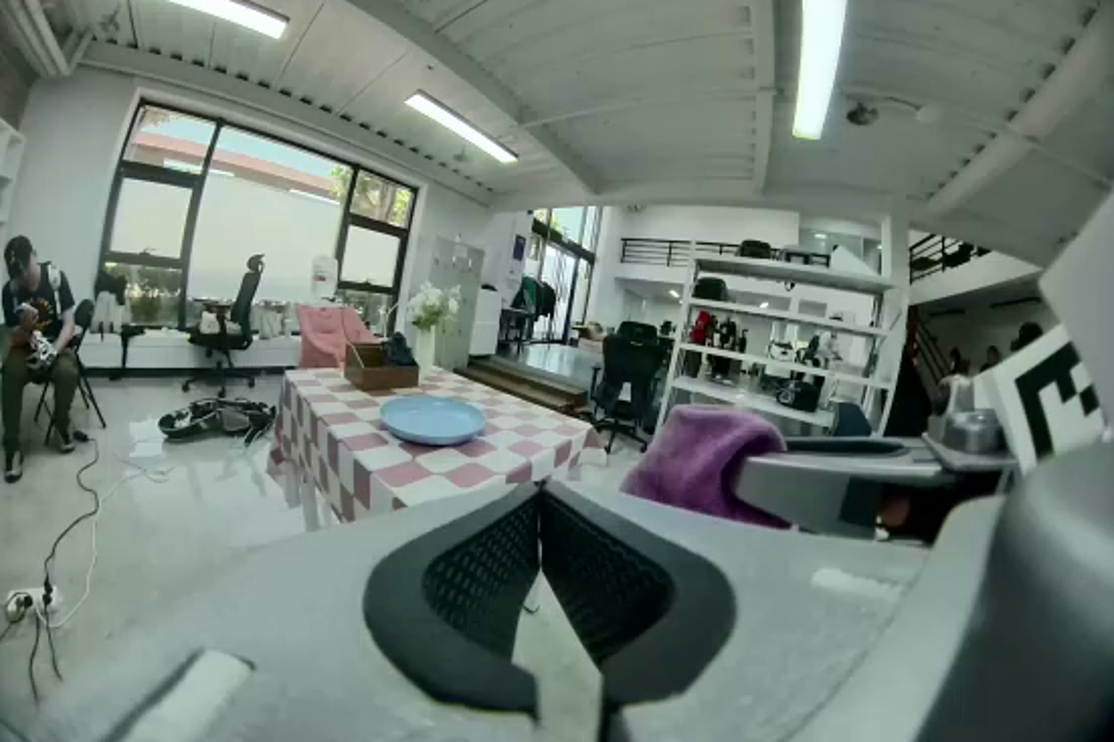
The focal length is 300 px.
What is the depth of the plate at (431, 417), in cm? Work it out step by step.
Real size ~ 23.8 cm
Edge pixels: (381, 420), (484, 420)
Apparent size = 484 - 381 = 103 px
Depth = focal length * real size / apparent size = 300 * 23.8 / 103 = 69.3 cm
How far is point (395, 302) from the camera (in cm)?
399.4
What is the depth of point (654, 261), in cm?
521.0
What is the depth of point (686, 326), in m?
2.784
